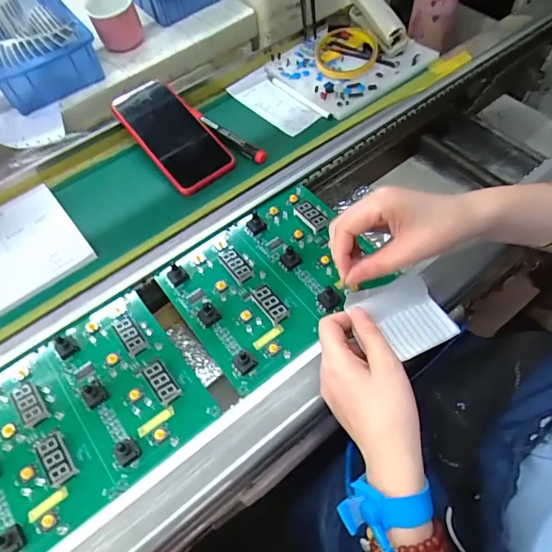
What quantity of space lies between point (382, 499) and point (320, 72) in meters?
0.508

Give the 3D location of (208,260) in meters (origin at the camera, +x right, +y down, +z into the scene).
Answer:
(-0.072, -0.016, 0.459)

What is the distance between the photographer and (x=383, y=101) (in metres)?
0.551

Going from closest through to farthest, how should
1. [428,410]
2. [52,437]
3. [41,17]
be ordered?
[52,437] → [428,410] → [41,17]

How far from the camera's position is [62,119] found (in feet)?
1.772

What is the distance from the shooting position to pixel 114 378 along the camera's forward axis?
1.296ft

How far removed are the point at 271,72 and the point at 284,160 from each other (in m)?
0.167

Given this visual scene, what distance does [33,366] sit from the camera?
40.6 centimetres

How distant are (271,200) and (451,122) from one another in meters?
0.352

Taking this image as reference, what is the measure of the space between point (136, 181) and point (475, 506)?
49.6cm

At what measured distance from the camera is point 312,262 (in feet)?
1.481

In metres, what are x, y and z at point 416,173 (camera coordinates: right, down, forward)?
(0.210, -0.154, 0.643)

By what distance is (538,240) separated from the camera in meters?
0.375

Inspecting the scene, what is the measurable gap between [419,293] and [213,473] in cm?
22.5

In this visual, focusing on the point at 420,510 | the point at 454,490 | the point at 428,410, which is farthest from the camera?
the point at 428,410

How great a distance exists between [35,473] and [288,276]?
0.280 metres

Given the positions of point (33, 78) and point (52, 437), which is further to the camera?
point (33, 78)

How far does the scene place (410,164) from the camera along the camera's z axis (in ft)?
2.147

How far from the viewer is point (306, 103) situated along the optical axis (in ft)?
1.816

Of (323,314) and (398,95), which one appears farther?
(398,95)

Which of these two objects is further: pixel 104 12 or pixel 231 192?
pixel 104 12

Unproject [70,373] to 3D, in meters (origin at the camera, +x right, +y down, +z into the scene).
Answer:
(-0.191, 0.091, 0.400)

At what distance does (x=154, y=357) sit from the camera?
400mm
